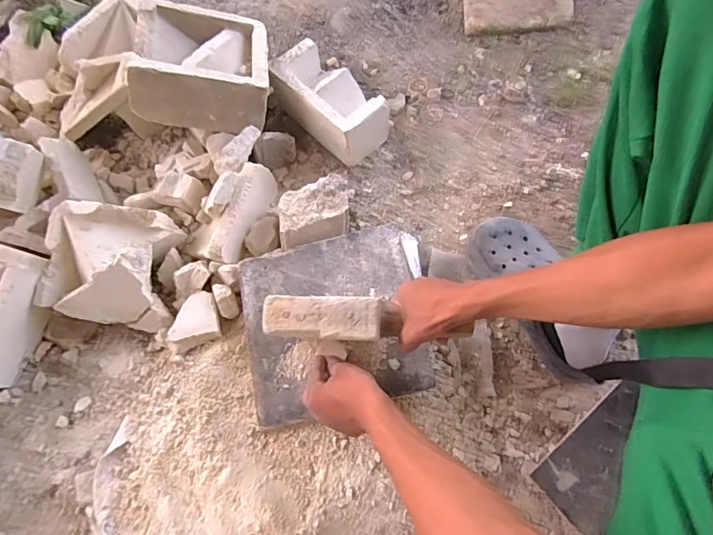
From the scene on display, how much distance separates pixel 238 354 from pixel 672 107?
59.4cm

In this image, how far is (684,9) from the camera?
0.323m

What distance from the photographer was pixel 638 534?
32.2cm

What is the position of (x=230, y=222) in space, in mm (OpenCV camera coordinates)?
(-190, -68, 707)

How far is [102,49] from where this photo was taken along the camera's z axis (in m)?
0.842

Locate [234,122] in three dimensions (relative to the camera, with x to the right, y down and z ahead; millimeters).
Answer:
(-199, -239, 764)

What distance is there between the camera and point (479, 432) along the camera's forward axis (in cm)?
62.4

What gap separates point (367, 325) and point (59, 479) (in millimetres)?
500

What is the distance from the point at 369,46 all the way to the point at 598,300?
71.3 centimetres

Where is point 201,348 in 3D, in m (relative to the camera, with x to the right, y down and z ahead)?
(-0.225, 0.118, 0.684)

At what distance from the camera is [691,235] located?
0.334 metres

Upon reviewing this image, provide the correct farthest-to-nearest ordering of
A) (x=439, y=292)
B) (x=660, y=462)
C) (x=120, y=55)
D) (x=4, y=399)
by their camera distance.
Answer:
(x=120, y=55) > (x=4, y=399) > (x=439, y=292) > (x=660, y=462)

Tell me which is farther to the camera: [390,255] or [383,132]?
[383,132]

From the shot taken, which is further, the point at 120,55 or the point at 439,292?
the point at 120,55

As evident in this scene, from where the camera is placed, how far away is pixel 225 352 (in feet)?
2.209

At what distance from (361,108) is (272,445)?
522 millimetres

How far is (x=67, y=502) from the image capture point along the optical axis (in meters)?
0.652

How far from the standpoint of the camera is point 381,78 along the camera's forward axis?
86.4cm

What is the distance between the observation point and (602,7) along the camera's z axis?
0.812 metres

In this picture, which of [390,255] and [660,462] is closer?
[660,462]

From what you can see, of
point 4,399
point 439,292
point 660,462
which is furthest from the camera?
point 4,399

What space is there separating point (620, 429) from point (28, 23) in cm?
119.4

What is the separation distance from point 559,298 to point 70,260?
70.2 centimetres
